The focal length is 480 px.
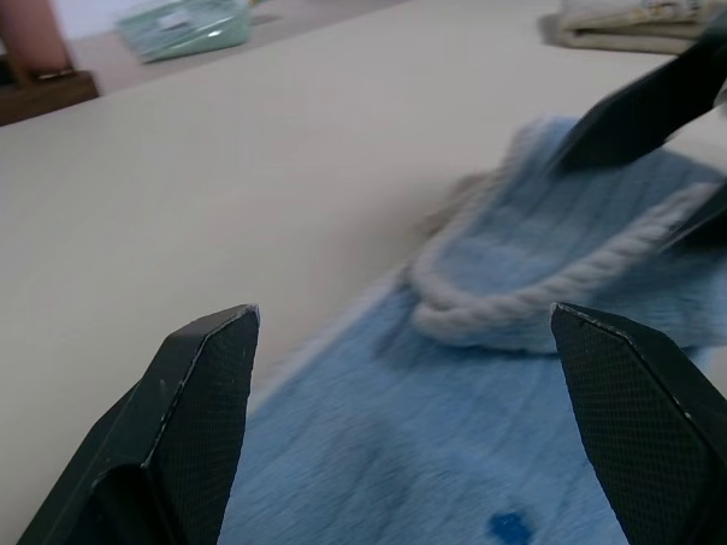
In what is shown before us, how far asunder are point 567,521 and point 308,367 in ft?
0.281

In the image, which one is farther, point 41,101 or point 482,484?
point 41,101

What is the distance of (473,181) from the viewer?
0.852ft

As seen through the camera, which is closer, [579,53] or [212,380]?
[212,380]

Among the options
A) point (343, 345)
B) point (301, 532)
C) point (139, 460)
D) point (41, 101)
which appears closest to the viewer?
point (139, 460)

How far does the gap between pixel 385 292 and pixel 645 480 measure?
122 millimetres

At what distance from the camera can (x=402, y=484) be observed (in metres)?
0.126

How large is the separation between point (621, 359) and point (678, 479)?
0.063ft

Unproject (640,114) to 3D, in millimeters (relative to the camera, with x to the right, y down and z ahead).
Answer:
(108, -62, 184)

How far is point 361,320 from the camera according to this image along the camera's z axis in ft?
0.566

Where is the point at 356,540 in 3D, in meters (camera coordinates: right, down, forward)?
(-0.002, 0.067, 0.116)

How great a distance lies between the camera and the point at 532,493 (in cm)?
12.4

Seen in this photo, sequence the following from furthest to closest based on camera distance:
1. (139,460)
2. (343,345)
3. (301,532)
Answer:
(343,345) > (301,532) > (139,460)

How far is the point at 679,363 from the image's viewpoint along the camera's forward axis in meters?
0.069

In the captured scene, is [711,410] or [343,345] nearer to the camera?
[711,410]

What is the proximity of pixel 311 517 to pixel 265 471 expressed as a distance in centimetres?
1.8

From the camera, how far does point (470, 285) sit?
175 millimetres

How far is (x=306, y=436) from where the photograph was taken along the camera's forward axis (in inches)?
5.42

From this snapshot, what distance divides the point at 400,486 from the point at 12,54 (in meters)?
0.415

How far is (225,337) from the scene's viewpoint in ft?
0.271

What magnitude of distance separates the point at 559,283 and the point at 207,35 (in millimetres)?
471

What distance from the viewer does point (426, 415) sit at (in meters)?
0.143

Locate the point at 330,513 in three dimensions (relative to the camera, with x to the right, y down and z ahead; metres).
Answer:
(-0.009, 0.062, 0.121)
